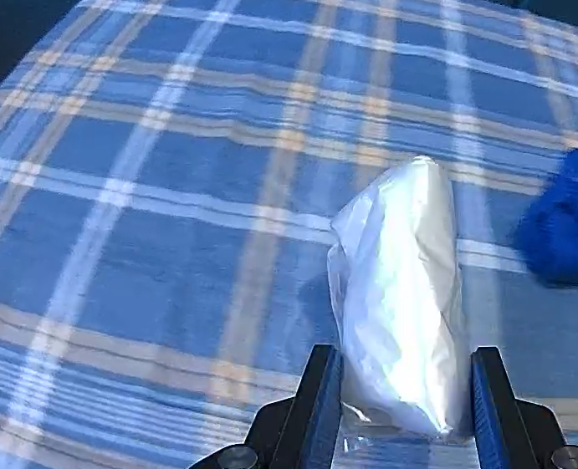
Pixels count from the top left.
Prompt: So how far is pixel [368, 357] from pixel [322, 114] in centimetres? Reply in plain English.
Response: The 3D distance between pixel [368, 357] and pixel [322, 114] comes to 16.1 cm.

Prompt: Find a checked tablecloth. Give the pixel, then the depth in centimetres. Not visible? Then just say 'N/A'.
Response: [130, 242], 19.4 cm

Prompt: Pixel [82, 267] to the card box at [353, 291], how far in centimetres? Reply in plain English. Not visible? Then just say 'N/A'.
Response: N/A

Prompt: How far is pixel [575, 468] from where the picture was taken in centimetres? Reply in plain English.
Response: The camera sees pixel [575, 468] at a depth of 6.8 cm.

